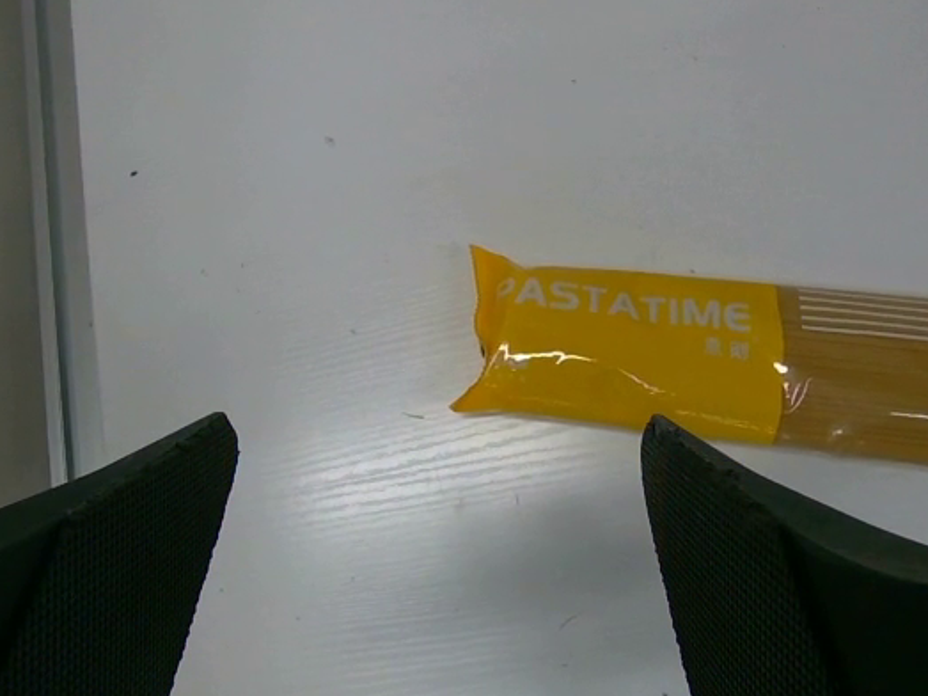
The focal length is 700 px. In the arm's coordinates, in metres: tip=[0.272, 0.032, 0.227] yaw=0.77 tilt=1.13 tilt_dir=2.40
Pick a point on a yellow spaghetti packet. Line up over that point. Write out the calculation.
Yellow spaghetti packet: pixel (841, 371)
Spot straight below the gripper: (498, 481)
Error right in the picture: about 0.164 m
Error up in the picture: about 0.050 m
Picture right, in the arm's axes = (cos(yaw), sin(yaw)) = (cos(0.77), sin(0.77)) = (0.718, 0.696)
Picture up, in the arm's axes = (-sin(yaw), cos(yaw)) = (-0.696, 0.718)
Move = error right * picture right + error up * picture up = 0.164 * (0.718, 0.696) + 0.050 * (-0.696, 0.718) = (0.083, 0.150) m
Goal = tip + move = (0.272, 0.032) + (0.083, 0.150) = (0.355, 0.182) m
Distance to move = sqrt(0.083^2 + 0.150^2) = 0.171 m
Lined up already (within 0.02 m)? 0.171 >= 0.02, so no
